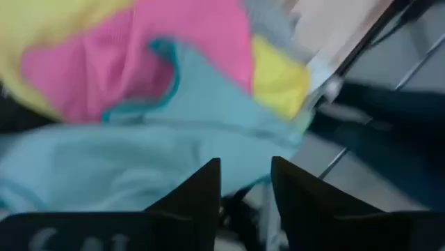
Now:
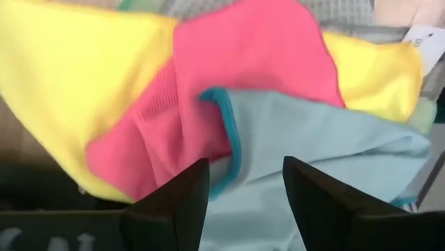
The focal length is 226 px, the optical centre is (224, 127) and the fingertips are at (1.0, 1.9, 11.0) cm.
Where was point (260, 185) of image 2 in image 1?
[170, 129]
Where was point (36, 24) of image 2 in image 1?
out of view
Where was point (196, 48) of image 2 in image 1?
[155, 8]
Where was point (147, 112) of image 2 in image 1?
[100, 41]
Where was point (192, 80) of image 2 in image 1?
[144, 28]
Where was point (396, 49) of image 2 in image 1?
[298, 70]
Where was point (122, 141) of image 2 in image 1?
[65, 59]
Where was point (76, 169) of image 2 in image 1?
[5, 69]
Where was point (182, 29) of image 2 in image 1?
out of view
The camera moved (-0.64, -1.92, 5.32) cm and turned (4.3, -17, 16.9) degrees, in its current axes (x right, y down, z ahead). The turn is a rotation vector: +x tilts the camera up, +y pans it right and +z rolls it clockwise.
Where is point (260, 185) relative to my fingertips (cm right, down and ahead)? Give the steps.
In image 1: (170, 129)
Lens distortion: small
With the camera's turn undone = (170, 129) rotated by (-4.3, 17, -16.9) degrees = (242, 151)
Disparity in y = 151 - 185 = -34 px
Pixels from centre = 151 - 127 = 24 px
Depth = (focal length × move down - pixels from centre × move ahead) / disparity = (226 × (-1.92) - 24 × 5.32) / (-34) = (-433.92 - 127.68) / (-34) = -561.6 / (-34) = 16.5 cm
Right of the camera = (x - centre x) × depth / focal length = (260 - 224) × 16.5 / 226 = 2.6 cm
Down from the camera = (y - centre y) × depth / focal length = (185 - 127) × 16.5 / 226 = 4.2 cm
Offset = (right, down, depth) - fingertips = (2.6, 4.2, 16.5) - (1.0, 1.9, 11.0) = (1.6, 2.3, 5.5) cm
Between the fingers? no
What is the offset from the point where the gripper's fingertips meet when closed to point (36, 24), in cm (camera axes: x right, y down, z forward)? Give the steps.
In image 1: out of view, so can't triangulate
Estimated depth ≈ 15.6 cm
Right of the camera ≈ -13.2 cm
Down from the camera ≈ -7.2 cm
Offset = (right, down, depth) - fingertips = (-13.2, -7.2, 15.6) - (1.0, 1.9, 11.0) = (-14.2, -9.1, 4.6) cm
Between the fingers? no
